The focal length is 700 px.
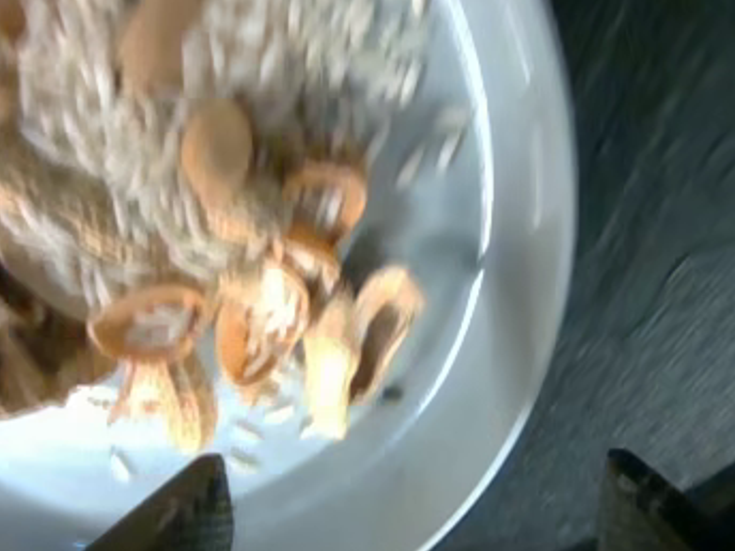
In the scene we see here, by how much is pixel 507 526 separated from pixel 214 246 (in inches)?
3.38

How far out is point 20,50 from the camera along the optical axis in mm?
112

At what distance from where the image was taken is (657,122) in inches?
4.29

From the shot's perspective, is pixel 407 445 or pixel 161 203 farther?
pixel 407 445

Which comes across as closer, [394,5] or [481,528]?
[394,5]

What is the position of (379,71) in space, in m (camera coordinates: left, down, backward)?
(-0.002, -0.033, -0.112)

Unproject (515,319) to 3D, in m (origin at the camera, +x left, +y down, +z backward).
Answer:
(-0.026, 0.008, -0.119)

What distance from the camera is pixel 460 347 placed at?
12.7 cm

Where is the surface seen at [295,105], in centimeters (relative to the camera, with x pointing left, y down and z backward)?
(1.1, -2.8, -11.3)

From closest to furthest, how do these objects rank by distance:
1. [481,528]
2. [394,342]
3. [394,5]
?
[394,5], [394,342], [481,528]

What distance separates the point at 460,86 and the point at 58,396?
0.272ft

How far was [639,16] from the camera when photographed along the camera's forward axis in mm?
103

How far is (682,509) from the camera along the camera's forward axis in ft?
0.242

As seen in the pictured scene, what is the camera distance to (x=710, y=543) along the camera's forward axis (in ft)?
0.216

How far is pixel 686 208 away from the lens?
11.3 centimetres

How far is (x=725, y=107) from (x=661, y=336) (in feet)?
0.137

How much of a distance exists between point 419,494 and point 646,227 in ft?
0.215

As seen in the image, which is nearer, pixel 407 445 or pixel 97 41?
pixel 97 41

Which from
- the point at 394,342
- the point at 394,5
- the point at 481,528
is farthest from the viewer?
the point at 481,528

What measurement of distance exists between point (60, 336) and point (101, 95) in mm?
39

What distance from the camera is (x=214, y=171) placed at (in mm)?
108

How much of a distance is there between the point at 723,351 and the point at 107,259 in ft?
0.352

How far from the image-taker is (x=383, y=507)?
0.140 meters
